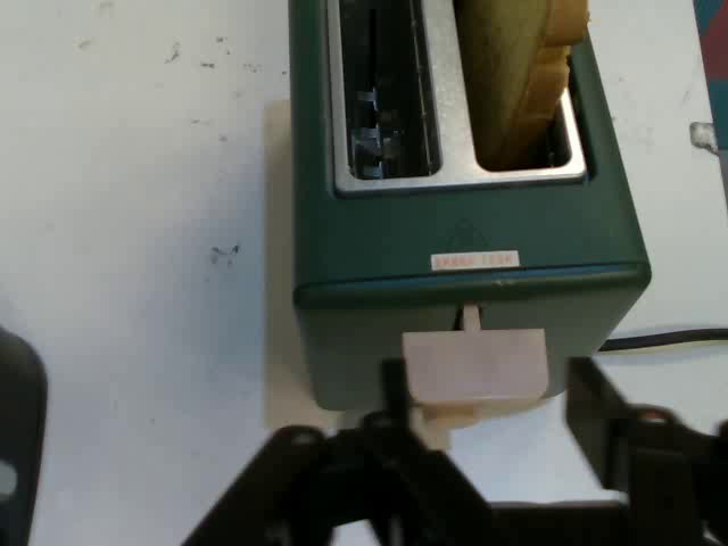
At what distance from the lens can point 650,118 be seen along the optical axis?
1.556 ft

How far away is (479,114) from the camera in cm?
29.3

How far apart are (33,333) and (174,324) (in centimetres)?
8.4

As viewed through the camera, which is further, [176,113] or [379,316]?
[176,113]

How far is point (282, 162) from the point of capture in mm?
468

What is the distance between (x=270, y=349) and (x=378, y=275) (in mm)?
187

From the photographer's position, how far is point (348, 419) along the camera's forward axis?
1.285ft

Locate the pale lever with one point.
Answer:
(476,364)

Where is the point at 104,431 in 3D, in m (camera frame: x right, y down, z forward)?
(-0.148, 0.091, 0.393)

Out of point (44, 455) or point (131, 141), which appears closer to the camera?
point (44, 455)

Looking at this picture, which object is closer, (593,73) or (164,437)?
(593,73)

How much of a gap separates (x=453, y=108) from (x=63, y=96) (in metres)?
0.34

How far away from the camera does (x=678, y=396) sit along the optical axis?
15.51 inches

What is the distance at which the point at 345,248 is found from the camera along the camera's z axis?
245 millimetres

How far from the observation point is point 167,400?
400 millimetres

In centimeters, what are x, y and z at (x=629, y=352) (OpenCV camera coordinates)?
(15.4, 4.7, 40.4)

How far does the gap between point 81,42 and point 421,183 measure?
0.38m

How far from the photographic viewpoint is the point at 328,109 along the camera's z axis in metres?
0.27
